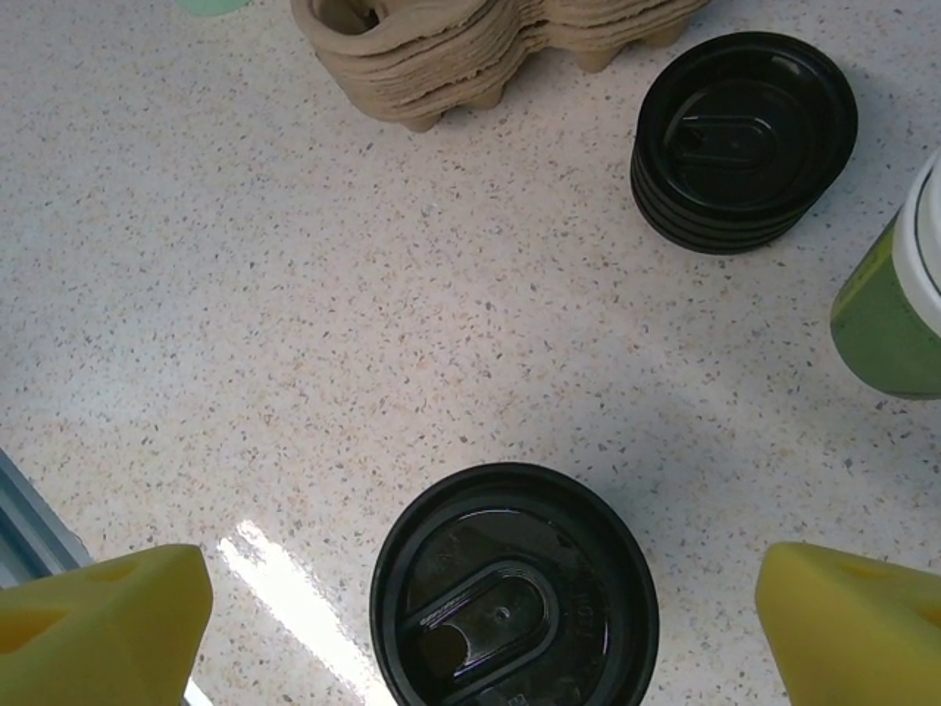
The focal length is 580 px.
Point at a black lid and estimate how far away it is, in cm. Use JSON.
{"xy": [515, 596], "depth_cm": 16.7}
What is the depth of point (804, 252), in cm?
29.0
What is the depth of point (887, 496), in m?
0.255
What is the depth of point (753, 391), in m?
0.278
